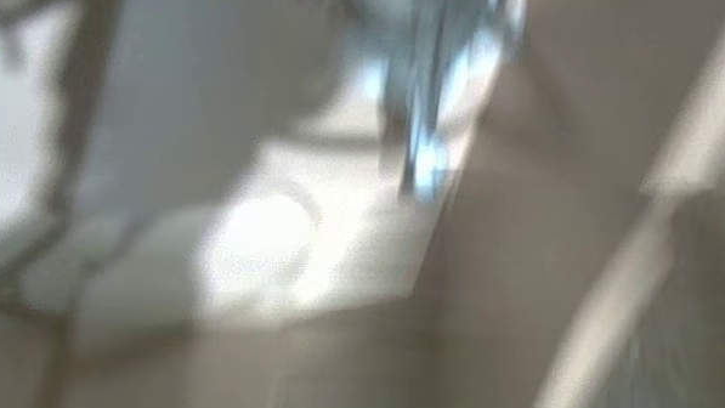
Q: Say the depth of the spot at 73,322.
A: 35 centimeters
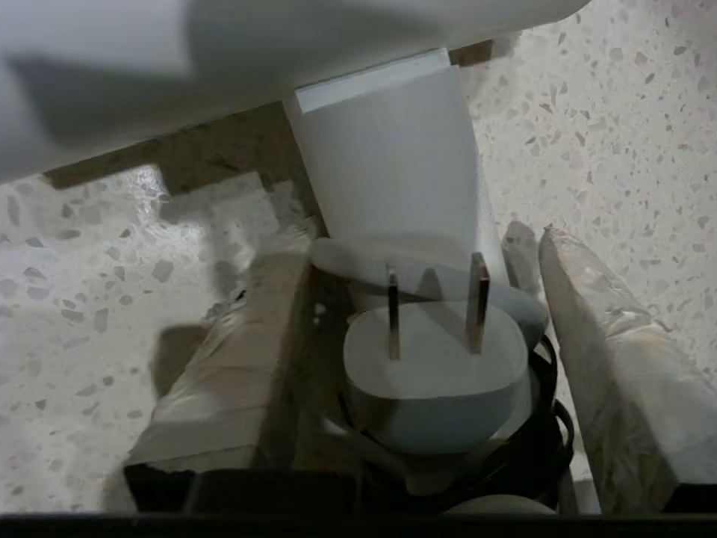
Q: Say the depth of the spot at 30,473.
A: 12 centimeters
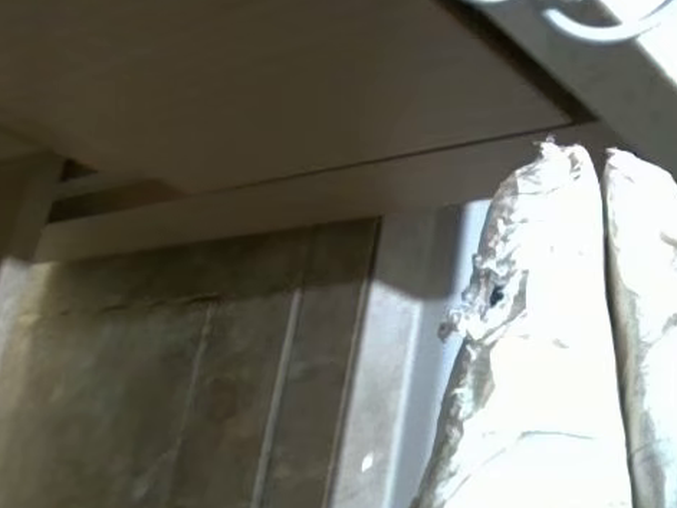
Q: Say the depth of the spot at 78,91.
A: 48 centimeters
